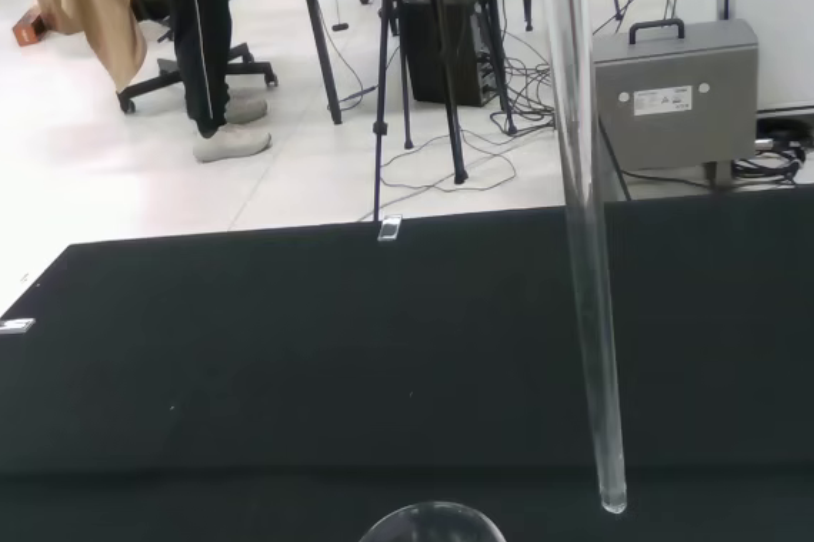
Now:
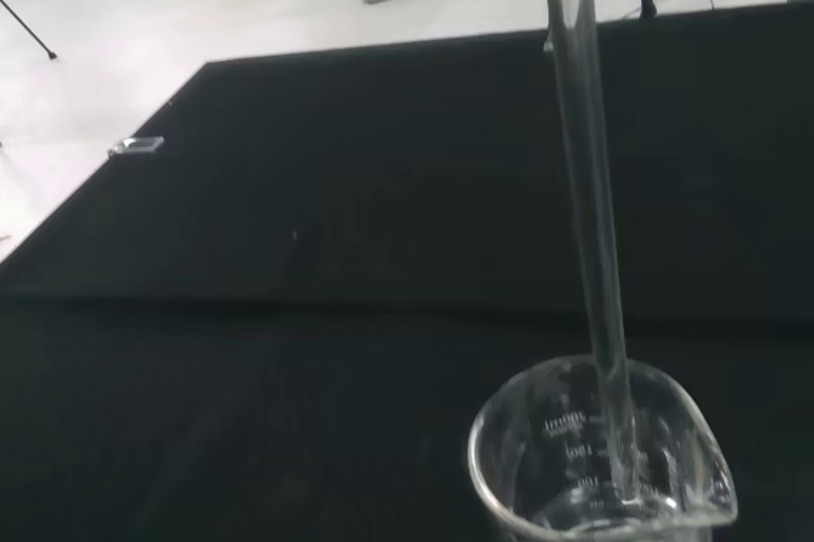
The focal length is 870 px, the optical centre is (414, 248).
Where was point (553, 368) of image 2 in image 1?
[405, 513]
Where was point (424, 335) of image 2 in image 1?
[293, 493]
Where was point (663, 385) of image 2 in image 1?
[477, 520]
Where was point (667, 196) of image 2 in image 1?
[480, 366]
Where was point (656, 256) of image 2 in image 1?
[474, 415]
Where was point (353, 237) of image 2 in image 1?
[224, 408]
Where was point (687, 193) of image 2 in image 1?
[495, 363]
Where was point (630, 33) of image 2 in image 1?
[446, 228]
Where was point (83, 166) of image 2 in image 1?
out of view
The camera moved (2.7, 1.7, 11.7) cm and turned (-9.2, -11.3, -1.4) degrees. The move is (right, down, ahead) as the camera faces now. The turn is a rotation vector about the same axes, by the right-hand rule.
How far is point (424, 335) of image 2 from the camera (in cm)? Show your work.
Same point in image 1: (293, 493)
Lens distortion: small
With the camera's turn undone = (293, 493) rotated by (9.2, 11.3, 1.4) degrees = (463, 345)
Parallax in x = 463 - 424 = 39 px
Pixels from centre = 463 - 414 = 49 px
Depth = (focal length * move right - pixels from centre * move ahead) / parallax = (870 * 2.7 - 49 * 11.7) / 39 = (2349 - 573.3) / 39 = 1775.7 / 39 = 45.5 cm
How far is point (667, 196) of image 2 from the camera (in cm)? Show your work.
Same point in image 1: (480, 366)
Lens distortion: small
With the camera's turn undone = (480, 366) rotated by (9.2, 11.3, 1.4) degrees = (655, 231)
Parallax in y = 231 - 196 = 35 px
Pixels from centre = 231 - 248 = -17 px
Depth = (focal length * move down - pixels from centre * move ahead) / parallax = (870 * 1.7 - (-17) * 11.7) / 35 = (1479 - (-198.9)) / 35 = 1677.9 / 35 = 47.9 cm
